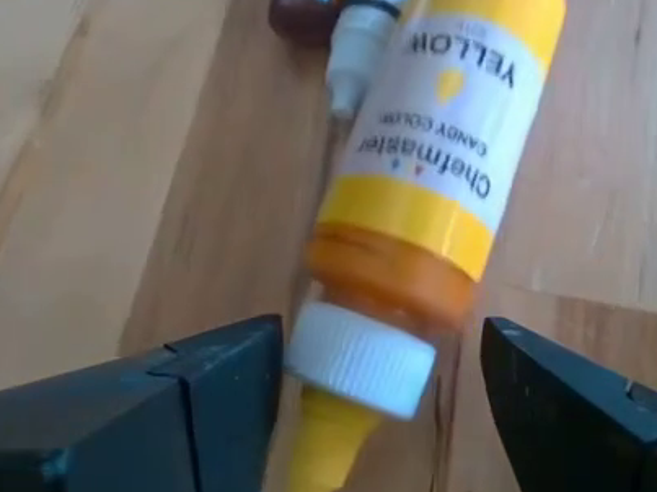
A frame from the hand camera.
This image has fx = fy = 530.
gripper line to the bottle located at (411, 214), vertical (wrist cam) ... up: 2.8 centimetres
side shift to align with the bottle located at (411, 214) ... right: 0.2 centimetres
the white cap located at (352, 354) depth estimate ... 9.1 centimetres
the white cap located at (352, 354) side-to-side offset ... left: 0.8 centimetres
